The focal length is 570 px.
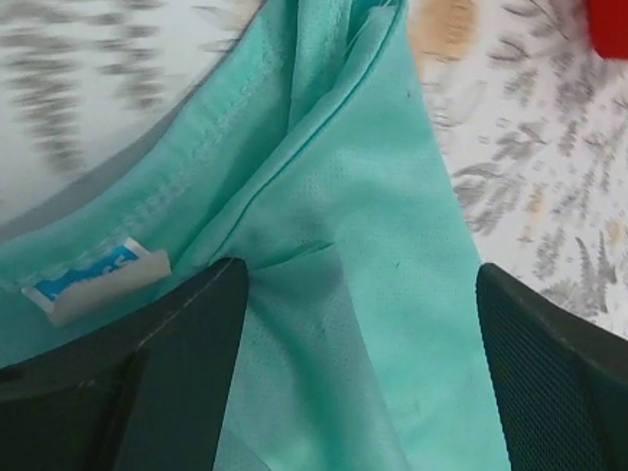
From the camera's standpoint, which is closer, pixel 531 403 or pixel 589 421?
pixel 589 421

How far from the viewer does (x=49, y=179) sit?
0.403 ft

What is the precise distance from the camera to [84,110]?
0.123 metres

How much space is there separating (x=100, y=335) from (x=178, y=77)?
0.066 metres

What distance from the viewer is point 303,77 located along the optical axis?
14.5cm

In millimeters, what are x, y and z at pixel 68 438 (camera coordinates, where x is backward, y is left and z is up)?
(-66, 27, -22)

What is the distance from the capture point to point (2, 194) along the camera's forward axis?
118 mm

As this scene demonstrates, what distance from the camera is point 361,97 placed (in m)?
0.157

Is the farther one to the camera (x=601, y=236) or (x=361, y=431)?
(x=601, y=236)

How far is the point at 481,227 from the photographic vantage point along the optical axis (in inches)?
8.89

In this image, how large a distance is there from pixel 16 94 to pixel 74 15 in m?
0.020

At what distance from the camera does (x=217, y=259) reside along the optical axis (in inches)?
5.56

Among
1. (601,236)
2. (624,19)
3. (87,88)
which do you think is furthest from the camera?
(601,236)

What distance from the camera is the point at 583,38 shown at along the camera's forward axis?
241mm

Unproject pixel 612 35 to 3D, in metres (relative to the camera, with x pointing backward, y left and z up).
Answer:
(-0.229, -0.129, 0.086)

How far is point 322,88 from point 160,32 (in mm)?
43

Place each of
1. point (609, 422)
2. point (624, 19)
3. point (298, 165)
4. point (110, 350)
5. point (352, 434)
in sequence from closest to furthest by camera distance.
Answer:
point (609, 422) → point (110, 350) → point (298, 165) → point (352, 434) → point (624, 19)

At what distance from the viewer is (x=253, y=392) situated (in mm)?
155

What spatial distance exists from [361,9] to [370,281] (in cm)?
7.9

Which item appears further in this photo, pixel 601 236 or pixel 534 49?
pixel 601 236

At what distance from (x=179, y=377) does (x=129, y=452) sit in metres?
0.021

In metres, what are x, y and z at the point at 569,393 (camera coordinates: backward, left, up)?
(-0.078, -0.036, -0.022)

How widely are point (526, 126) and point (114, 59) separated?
169mm
